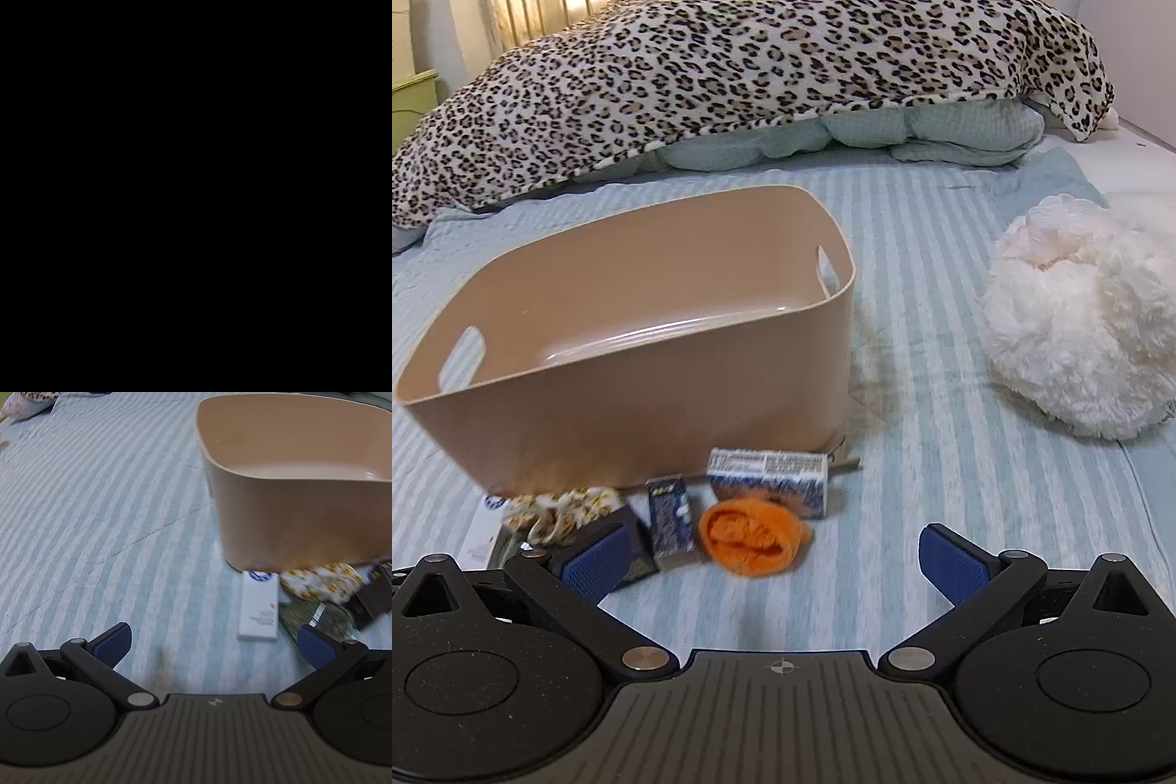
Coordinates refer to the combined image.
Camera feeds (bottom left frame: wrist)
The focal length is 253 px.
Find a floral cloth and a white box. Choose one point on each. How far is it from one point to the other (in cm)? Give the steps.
Floral cloth: at (320, 579), depth ≈ 19.0 cm
White box: at (259, 606), depth ≈ 20.3 cm
Difference in the image plane ≈ 5.3 cm
Depth difference = 20.3 - 19.0 = 1.3 cm
Total distance = √(difference in the image plane² + depth difference²) = √(5.3² + 1.3²) = 5.5 cm
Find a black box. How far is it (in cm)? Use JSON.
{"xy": [378, 598], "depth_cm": 18.7}
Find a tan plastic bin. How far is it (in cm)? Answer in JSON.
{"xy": [327, 517], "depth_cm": 16.7}
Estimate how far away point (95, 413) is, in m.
0.525
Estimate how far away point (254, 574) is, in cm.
22.0
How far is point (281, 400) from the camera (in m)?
0.267
